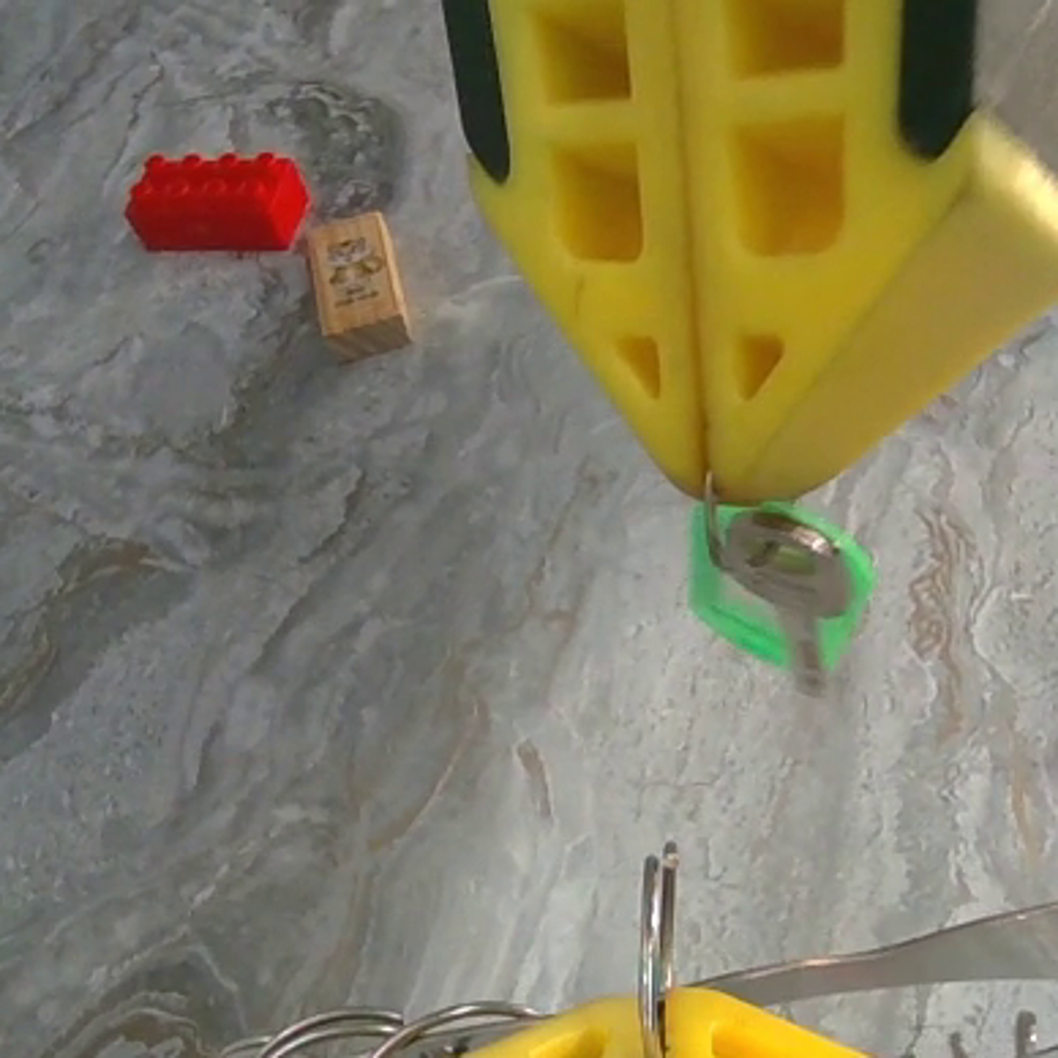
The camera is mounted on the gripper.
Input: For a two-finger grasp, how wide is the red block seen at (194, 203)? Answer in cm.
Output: 3.4 centimetres
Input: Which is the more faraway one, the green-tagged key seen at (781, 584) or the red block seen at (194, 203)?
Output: the red block
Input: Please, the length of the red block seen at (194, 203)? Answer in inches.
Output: 2.7 inches
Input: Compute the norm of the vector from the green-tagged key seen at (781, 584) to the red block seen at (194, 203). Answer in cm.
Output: 39.2 centimetres
